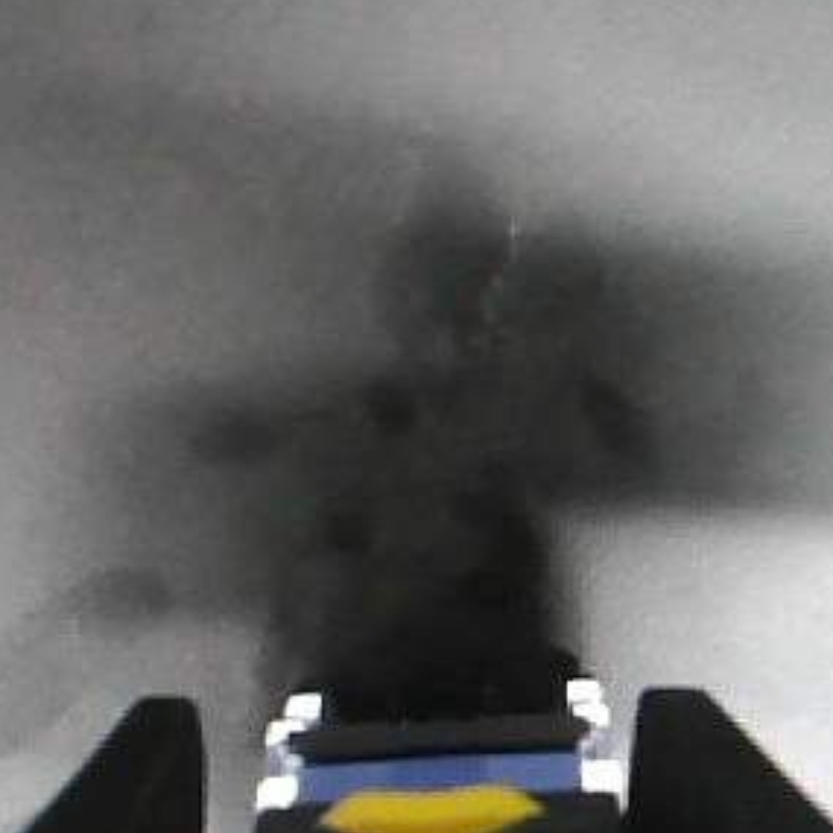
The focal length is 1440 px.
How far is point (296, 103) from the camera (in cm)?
13.4
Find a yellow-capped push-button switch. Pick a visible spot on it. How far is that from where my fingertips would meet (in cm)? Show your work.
Where the fingertips would meet: pixel (424, 795), depth ≈ 12.0 cm
Yellow-capped push-button switch: pixel (413, 819), depth ≈ 9.5 cm
Ahead = object depth − fingertip depth = 9.5 − 12.0 = -2.5 cm
Right of the fingertips ≈ -0.1 cm
Down from the fingertips ≈ -0.5 cm
Total distance = √(ahead² + right² + down²) = √((-2.5)² + (-0.1)² + (-0.5)²) = 2.6 cm
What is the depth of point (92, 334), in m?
0.137
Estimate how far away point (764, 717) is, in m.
0.146
